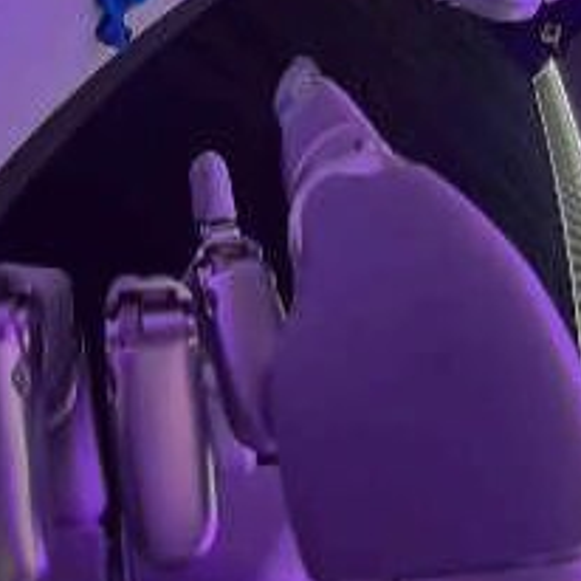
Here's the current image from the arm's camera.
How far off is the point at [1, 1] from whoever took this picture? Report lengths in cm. 13.0 cm
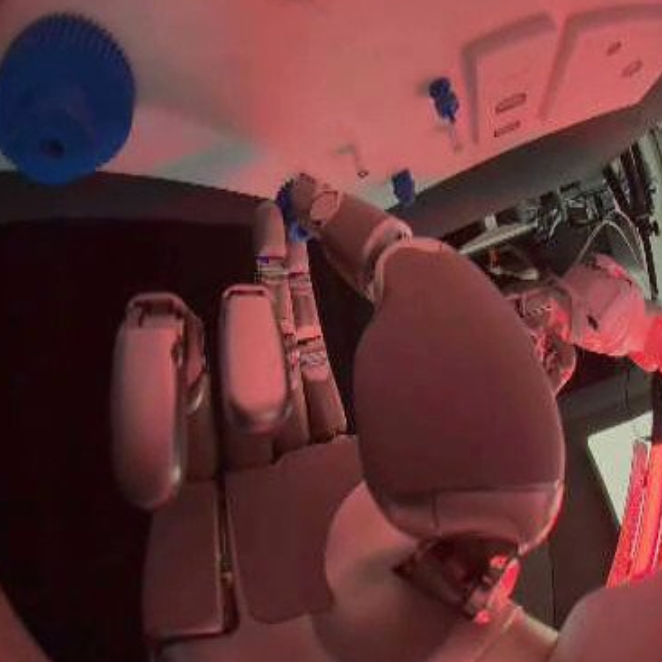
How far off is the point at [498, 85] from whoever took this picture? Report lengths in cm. 9.3 cm
